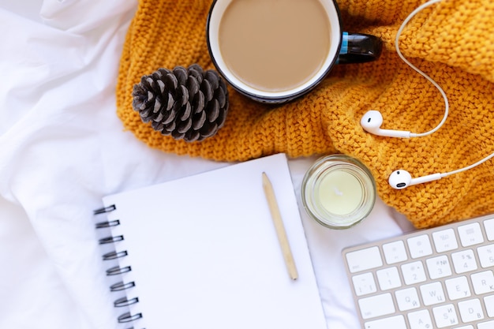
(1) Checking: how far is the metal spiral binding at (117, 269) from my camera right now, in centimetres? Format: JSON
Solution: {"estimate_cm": 62}
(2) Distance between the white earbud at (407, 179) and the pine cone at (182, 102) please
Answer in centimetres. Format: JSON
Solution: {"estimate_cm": 17}
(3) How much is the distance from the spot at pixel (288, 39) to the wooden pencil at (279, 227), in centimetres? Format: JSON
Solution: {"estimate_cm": 14}
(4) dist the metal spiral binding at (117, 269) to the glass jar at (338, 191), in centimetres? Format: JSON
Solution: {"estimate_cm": 18}
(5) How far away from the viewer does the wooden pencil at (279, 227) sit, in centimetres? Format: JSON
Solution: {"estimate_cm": 60}
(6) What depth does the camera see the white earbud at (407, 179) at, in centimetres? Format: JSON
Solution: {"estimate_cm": 58}
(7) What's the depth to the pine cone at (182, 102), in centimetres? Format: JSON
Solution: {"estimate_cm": 57}
